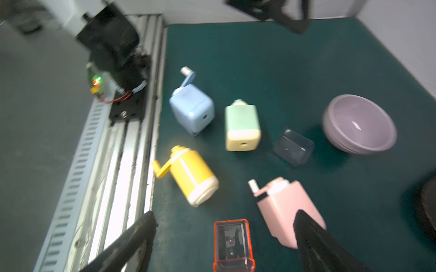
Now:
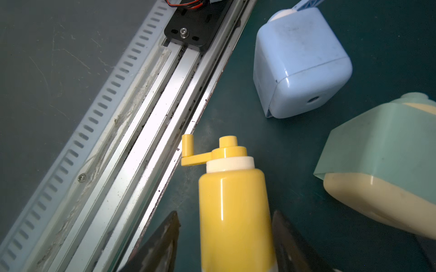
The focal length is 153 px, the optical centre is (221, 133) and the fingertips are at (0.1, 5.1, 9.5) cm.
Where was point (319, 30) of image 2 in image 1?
[194, 91]
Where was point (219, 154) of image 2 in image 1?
[174, 154]
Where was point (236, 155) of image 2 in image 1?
[181, 149]
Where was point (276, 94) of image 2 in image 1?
[189, 121]
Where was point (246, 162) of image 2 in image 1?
[187, 149]
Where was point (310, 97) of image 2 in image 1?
[202, 116]
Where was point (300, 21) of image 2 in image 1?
[186, 91]
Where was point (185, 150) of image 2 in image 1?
[155, 168]
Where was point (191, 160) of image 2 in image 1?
[161, 170]
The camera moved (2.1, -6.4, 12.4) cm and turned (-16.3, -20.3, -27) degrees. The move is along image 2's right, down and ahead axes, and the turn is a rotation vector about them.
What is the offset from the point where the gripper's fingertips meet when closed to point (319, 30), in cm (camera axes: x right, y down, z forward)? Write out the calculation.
Match in image 1: (194, 91)
Lens distortion: small, but non-square pixels can throw off triangulation
Estimated depth ≈ 11.7 cm
Right of the camera ≈ 7.5 cm
Down from the camera ≈ -7.3 cm
From the fingertips = (right, down, depth) − fingertips = (7.5, -7.3, 11.7) − (0.1, 5.1, 9.5) = (7.4, -12.4, 2.2) cm
Between the fingers? no
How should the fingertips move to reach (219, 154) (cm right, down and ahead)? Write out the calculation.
Match in image 1: (174, 154)
Lens distortion: small
With the camera's turn undone = (174, 154) rotated by (16.3, 20.3, 27) degrees = (234, 101)
Shift in y = 101 − 154 = -53 px
Pixels from centre = 101 − 133 = -32 px
Depth = (focal length × move down − pixels from centre × move ahead) / shift = (153 × (-6.4) − (-32) × 12.4) / (-53) = (-979.2 − (-396.8)) / (-53) = -582.4 / (-53) = 11.0 cm
Right of the camera = (x − centre x) × depth / focal length = (219 − 221) × 11.0 / 153 = -0.1 cm
Down from the camera = (y − centre y) × depth / focal length = (154 − 133) × 11.0 / 153 = 1.5 cm
From the fingertips = (right, down, depth) − fingertips = (-0.1, 1.5, 11.0) − (0.1, 5.1, 9.5) = (-0.2, -3.6, 1.5) cm
Between the fingers? no
